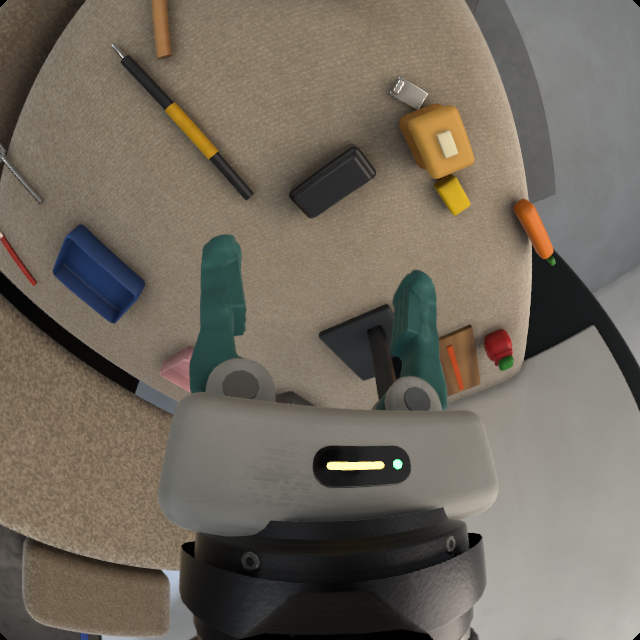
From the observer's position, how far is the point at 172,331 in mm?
350

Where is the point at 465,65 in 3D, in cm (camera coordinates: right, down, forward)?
(11.7, -20.4, 12.4)

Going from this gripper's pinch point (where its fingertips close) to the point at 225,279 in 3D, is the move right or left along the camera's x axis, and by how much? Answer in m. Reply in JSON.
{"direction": "left", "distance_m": 0.035}

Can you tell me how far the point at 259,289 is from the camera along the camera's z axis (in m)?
0.300

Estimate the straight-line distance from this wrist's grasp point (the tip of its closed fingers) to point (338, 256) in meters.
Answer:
0.156

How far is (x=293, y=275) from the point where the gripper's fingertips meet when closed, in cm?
17.1

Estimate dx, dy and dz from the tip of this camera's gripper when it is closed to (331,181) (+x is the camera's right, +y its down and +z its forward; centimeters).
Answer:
(0.7, -8.1, 6.3)

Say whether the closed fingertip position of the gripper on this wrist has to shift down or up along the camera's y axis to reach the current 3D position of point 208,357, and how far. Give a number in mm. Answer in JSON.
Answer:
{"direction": "down", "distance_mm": 34}

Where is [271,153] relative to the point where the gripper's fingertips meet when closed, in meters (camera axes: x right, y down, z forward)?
(-0.041, -0.114, 0.070)

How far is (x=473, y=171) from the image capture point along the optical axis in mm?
196

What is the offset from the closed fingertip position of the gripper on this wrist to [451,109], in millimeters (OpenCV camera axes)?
(90, -123, 10)

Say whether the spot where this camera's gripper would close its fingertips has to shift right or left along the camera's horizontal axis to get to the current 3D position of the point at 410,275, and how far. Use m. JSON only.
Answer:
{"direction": "right", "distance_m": 0.040}

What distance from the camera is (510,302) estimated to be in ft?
1.055

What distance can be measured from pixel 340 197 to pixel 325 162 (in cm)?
3.2

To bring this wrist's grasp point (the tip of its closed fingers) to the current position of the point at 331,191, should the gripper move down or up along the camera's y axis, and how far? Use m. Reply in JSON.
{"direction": "up", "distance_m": 0.075}

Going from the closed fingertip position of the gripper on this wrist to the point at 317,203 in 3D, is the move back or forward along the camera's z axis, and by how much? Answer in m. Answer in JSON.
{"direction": "forward", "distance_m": 0.077}

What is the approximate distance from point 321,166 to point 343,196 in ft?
0.100

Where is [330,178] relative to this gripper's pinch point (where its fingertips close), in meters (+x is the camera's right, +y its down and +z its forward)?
(0.006, -0.082, 0.061)

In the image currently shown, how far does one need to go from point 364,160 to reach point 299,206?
0.212ft

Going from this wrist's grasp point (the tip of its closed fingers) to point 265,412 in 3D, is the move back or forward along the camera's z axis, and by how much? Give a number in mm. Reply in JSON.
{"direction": "back", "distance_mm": 74}
